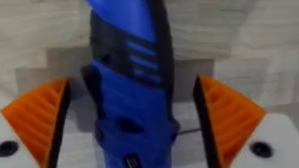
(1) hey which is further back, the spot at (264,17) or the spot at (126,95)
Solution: Farther: the spot at (264,17)
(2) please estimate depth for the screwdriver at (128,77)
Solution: Close to 0.165 metres.
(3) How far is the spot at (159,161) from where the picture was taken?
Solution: Depth: 0.200 metres.
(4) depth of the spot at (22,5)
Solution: 0.172 metres or so.
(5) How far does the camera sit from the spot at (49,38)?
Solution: Somewhere near 0.184 metres.
